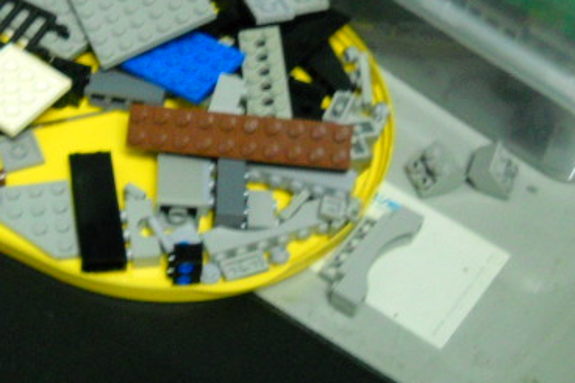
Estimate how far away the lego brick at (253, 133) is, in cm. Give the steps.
Edge pixels: (127, 126), (351, 149)
Physical size ~ 8.2 cm
Size in the image = sqrt((351 - 127)**2 + (149 - 126)**2) = 225 px
Focal length ~ 1180 px
Depth = focal length * physical size / size in the image = 1180 * 8.2 / 225 = 43.0 cm
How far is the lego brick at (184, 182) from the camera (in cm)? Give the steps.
Edge pixels: (156, 182), (213, 182)
Physical size ~ 2.1 cm
Size in the image = 213 - 156 = 57 px
Depth = focal length * physical size / size in the image = 1180 * 2.1 / 57 = 43.5 cm
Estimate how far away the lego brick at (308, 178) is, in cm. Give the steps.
Edge pixels: (246, 178), (354, 183)
Physical size ~ 4.0 cm
Size in the image = sqrt((354 - 246)**2 + (183 - 178)**2) = 108 px
Depth = focal length * physical size / size in the image = 1180 * 4.0 / 108 = 43.7 cm
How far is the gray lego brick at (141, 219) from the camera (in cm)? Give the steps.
Edge pixels: (133, 185), (146, 266)
Physical size ~ 2.9 cm
Size in the image = sqrt((146 - 133)**2 + (266 - 185)**2) = 82 px
Depth = focal length * physical size / size in the image = 1180 * 2.9 / 82 = 41.7 cm
